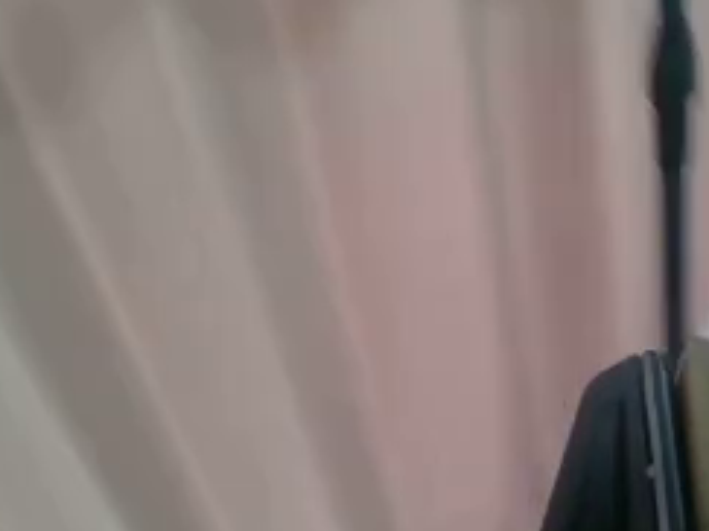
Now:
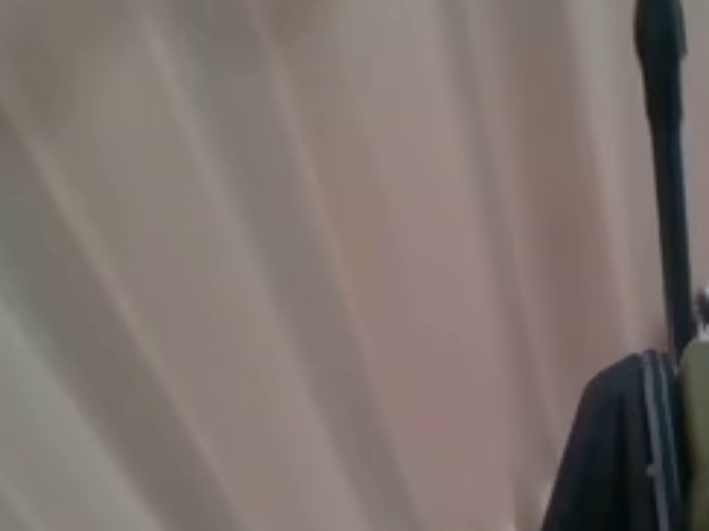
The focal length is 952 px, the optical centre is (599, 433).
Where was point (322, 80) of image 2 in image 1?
[334, 94]
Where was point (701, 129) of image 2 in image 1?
out of view
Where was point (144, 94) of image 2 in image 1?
[151, 91]
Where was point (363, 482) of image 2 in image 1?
[341, 506]
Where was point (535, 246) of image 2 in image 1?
[537, 280]
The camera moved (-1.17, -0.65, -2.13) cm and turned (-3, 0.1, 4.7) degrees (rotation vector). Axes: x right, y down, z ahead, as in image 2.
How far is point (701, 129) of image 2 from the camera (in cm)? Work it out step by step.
Match in image 1: out of view, so can't triangulate
Estimated depth ~ 100.5 cm
